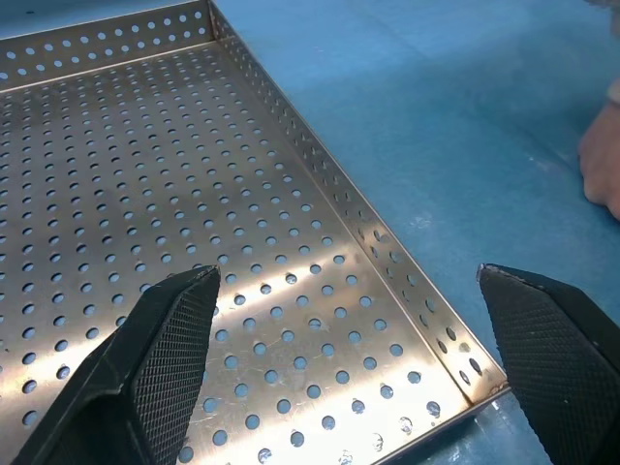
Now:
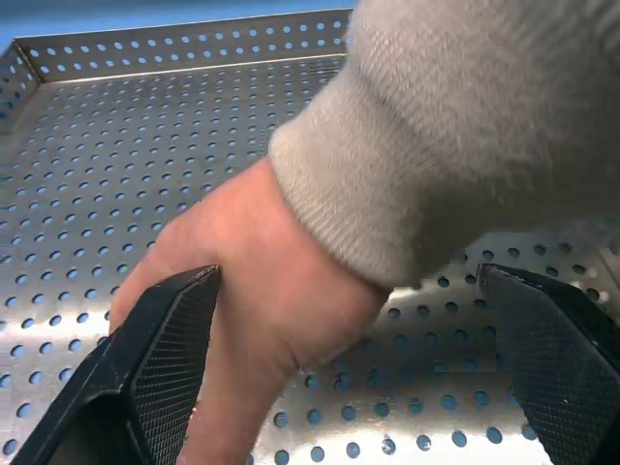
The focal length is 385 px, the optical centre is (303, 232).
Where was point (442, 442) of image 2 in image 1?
hidden
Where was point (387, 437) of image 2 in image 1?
hidden
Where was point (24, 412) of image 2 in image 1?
out of view
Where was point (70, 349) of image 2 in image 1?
out of view
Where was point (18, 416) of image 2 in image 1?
out of view
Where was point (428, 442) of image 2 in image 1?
hidden
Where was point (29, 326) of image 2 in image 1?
out of view
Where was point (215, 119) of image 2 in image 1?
out of view
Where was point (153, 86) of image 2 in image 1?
out of view
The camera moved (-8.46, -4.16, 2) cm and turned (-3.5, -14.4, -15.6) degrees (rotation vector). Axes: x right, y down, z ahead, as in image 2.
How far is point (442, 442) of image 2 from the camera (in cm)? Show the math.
In image 1: hidden, so can't triangulate
Depth: about 17.0 cm
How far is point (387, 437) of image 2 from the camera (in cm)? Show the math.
In image 1: hidden, so can't triangulate
Depth: about 17.2 cm
